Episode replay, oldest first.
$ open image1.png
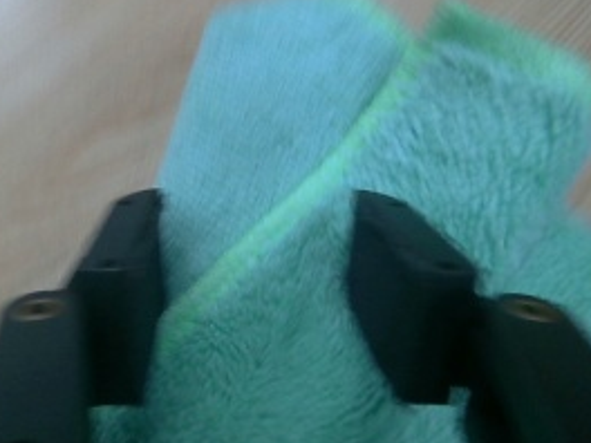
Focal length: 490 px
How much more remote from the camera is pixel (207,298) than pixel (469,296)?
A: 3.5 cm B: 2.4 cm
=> B
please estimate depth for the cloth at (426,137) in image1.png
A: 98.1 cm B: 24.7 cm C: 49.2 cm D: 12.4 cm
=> D
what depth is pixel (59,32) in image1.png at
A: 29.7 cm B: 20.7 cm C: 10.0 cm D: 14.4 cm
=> D
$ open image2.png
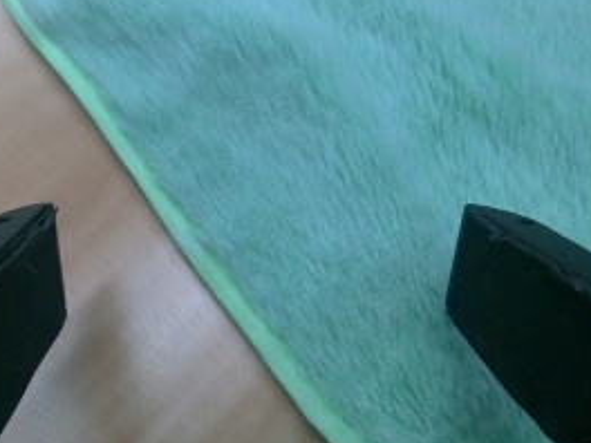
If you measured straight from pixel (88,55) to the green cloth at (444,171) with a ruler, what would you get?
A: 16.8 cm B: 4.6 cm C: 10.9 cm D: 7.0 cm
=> C
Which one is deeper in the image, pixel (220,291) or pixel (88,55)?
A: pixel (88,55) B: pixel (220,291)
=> A
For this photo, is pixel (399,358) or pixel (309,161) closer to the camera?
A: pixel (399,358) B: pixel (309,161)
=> A
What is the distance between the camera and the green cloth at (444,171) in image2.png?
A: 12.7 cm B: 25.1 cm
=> A
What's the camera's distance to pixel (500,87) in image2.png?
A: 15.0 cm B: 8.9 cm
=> A
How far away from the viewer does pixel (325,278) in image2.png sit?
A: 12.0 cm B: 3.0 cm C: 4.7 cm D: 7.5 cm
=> A
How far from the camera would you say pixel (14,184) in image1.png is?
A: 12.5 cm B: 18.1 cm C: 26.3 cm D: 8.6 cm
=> A
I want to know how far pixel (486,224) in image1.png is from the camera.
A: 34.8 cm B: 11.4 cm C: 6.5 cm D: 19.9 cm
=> B
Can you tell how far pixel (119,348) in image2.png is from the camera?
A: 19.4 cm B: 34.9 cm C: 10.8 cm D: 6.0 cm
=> C
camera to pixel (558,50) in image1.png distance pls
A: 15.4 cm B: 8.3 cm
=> A
